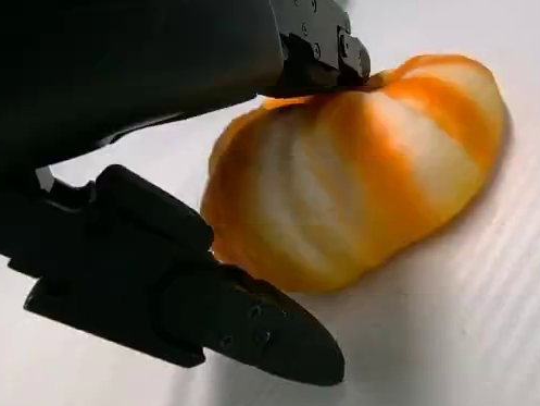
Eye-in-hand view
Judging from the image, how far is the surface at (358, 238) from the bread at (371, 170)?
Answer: 2.1 cm
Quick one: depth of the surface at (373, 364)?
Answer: 12.2 cm
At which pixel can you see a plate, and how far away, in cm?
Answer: I can't tell, because I don't see any plate.
